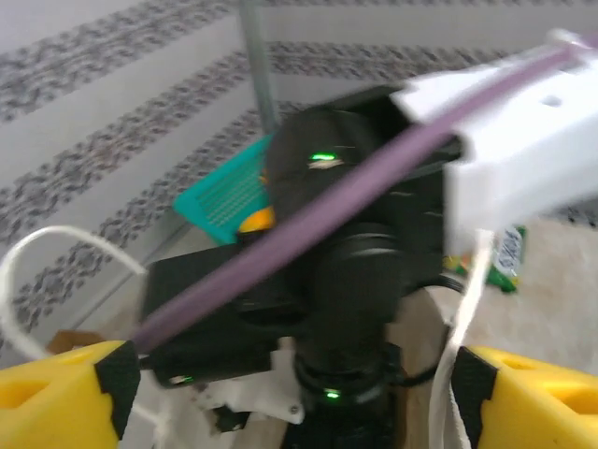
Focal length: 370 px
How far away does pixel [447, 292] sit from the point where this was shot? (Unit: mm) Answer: About 544 mm
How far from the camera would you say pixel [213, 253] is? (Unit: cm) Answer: About 18.6 cm
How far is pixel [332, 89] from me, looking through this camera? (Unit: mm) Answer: About 775 mm
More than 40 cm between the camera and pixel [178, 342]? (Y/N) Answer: N
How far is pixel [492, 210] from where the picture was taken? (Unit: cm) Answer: About 13.3 cm
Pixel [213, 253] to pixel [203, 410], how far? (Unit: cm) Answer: About 13.1 cm
